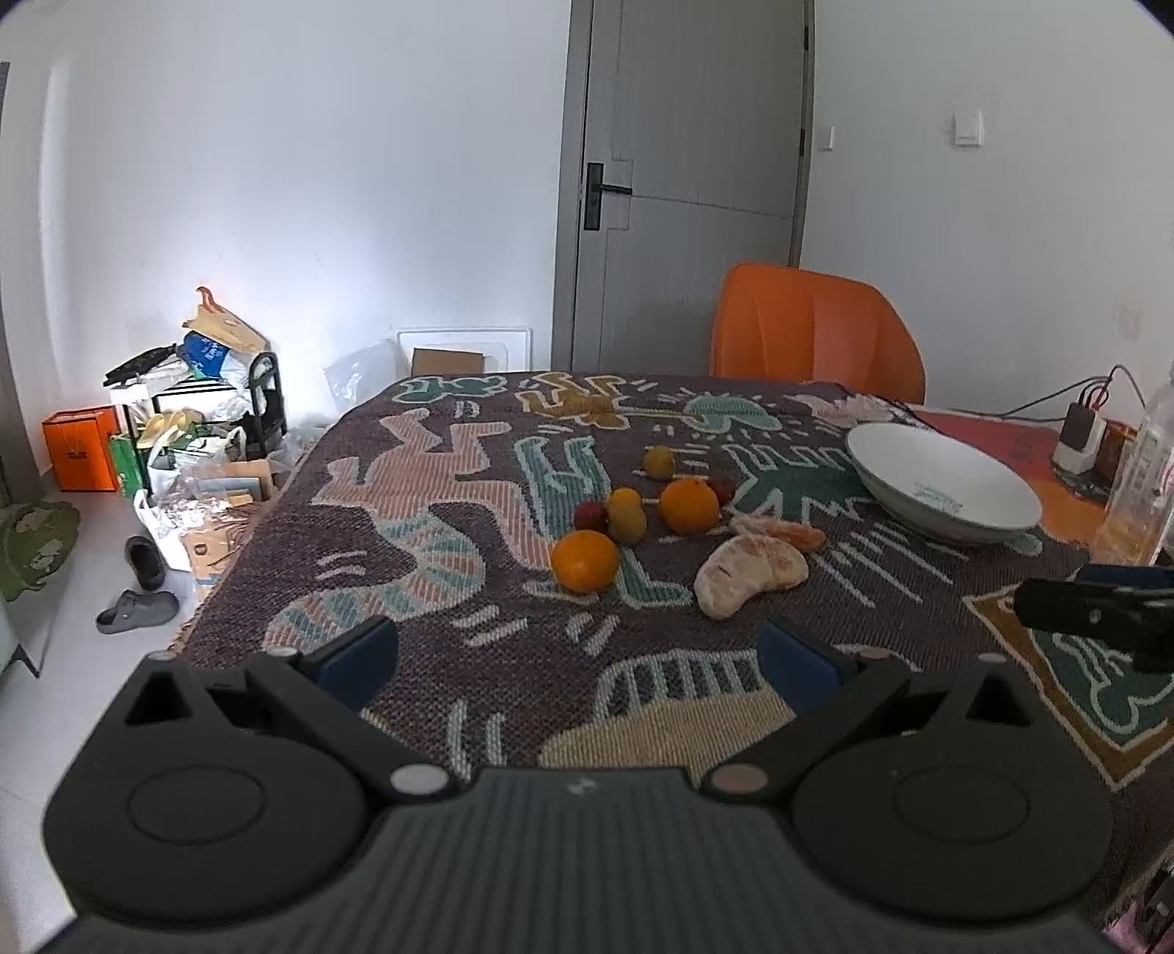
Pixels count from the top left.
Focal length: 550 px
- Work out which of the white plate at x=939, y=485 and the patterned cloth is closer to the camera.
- The patterned cloth is nearer.
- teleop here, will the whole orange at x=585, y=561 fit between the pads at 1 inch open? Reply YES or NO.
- NO.
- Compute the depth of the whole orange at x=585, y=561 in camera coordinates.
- Approximately 11.8 inches.
